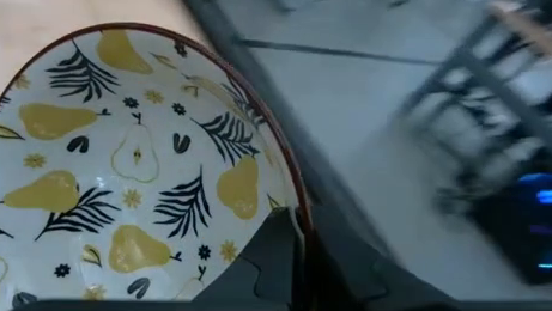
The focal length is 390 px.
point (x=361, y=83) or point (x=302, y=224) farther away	point (x=361, y=83)
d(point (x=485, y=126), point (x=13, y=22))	273 cm
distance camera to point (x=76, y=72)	13 cm
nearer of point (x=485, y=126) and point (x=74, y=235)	point (x=74, y=235)
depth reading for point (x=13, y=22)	34 cm
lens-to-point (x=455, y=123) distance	276 cm
